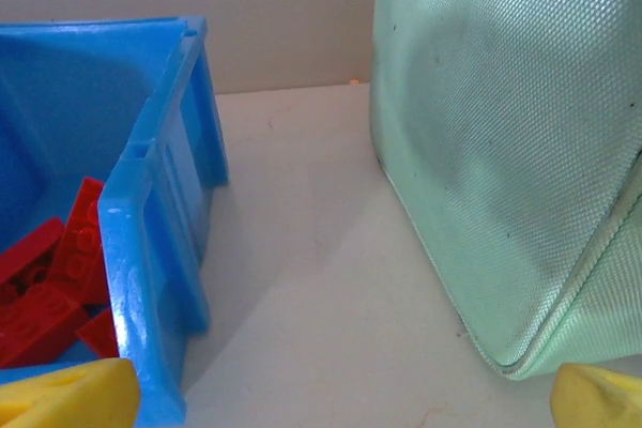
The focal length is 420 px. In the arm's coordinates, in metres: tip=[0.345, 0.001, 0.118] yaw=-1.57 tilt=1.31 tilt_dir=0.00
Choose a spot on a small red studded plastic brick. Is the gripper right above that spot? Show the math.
Small red studded plastic brick: pixel (39, 325)
Spot straight below the gripper: below the image
Offset right in the image ≈ -0.150 m
Offset up in the image ≈ 0.073 m
Image right, in the arm's axes = (cos(yaw), sin(yaw)) = (cos(-1.57), sin(-1.57)) = (0.001, -1.000)
Image up, in the arm's axes = (-sin(yaw), cos(yaw)) = (1.000, 0.001)
Move = offset right × image right + offset up × image up = -0.150 × (0.001, -1.000) + 0.073 × (1.000, 0.001) = (0.073, 0.150) m
Goal = tip + move = (0.345, 0.001) + (0.073, 0.150) = (0.418, 0.151) m
Length of the move = √(0.073² + 0.150²) = 0.167 m
Lined up (within 0.02 m)? 0.167 ≥ 0.02, so no
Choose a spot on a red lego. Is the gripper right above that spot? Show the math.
Red lego: pixel (77, 269)
Spot straight below the gripper: below the image
Offset right in the image ≈ -0.144 m
Offset up in the image ≈ 0.106 m
Image right, in the arm's axes = (cos(yaw), sin(yaw)) = (cos(-1.57), sin(-1.57)) = (0.001, -1.000)
Image up, in the arm's axes = (-sin(yaw), cos(yaw)) = (1.000, 0.001)
Move = offset right × image right + offset up × image up = -0.144 × (0.001, -1.000) + 0.106 × (1.000, 0.001) = (0.106, 0.144) m
Goal = tip + move = (0.345, 0.001) + (0.106, 0.144) = (0.451, 0.145) m
Length of the move = √(0.106² + 0.144²) = 0.179 m
Lined up (within 0.02 m)? 0.179 ≥ 0.02, so no
